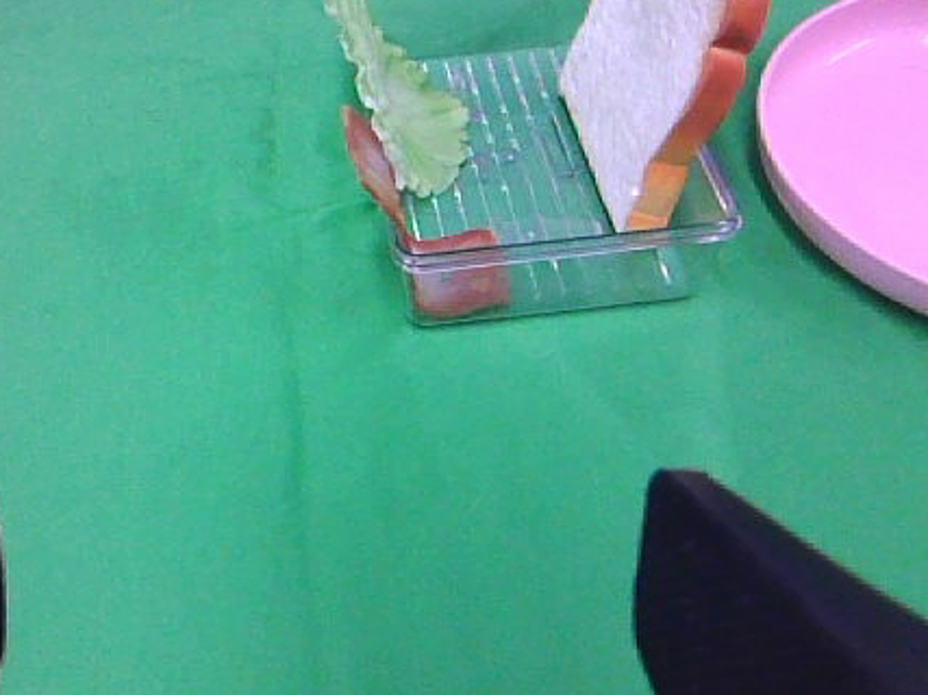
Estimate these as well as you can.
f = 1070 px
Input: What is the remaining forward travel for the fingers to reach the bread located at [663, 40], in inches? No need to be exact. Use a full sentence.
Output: The forward offset of the bread located at [663, 40] from the gripper's fingertips along the approach axis is 13 inches.
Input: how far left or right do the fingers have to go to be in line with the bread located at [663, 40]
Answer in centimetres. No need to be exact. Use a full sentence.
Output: Laterally, the bread located at [663, 40] lies away from the gripper tips by 14 centimetres right.
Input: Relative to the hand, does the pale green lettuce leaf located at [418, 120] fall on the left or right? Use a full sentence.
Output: Compared with the jaws, the pale green lettuce leaf located at [418, 120] is off to the right.
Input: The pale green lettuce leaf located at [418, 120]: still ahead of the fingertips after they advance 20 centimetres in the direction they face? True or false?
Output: True.
